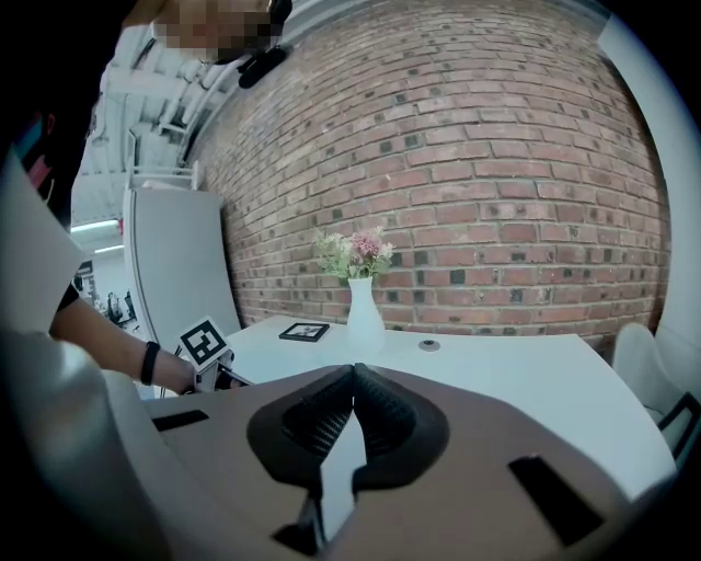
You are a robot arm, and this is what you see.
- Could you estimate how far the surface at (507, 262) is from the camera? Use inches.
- roughly 14.3 in
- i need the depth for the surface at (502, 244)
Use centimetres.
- roughly 36.1 cm
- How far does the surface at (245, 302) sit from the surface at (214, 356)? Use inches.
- roughly 38.3 in
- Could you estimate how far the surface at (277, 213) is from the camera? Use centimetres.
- roughly 69.0 cm
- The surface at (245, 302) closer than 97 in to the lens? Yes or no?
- yes
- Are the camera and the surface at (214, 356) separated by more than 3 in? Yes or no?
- yes
